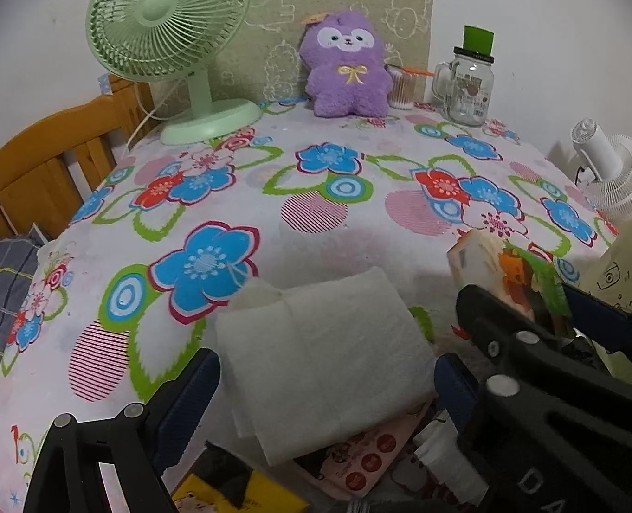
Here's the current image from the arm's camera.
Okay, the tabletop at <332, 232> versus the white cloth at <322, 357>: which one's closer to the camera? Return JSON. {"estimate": "white cloth"}
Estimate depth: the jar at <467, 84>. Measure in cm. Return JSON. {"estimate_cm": 36.3}
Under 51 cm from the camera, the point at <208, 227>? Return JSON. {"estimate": true}
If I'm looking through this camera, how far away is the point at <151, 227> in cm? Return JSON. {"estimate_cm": 22.7}
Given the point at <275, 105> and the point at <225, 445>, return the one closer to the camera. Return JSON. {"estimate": "point at <225, 445>"}
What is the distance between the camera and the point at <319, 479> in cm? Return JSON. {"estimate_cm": 9.5}
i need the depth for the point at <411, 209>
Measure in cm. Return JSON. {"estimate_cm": 22.9}
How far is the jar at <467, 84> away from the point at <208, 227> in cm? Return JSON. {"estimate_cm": 45.0}
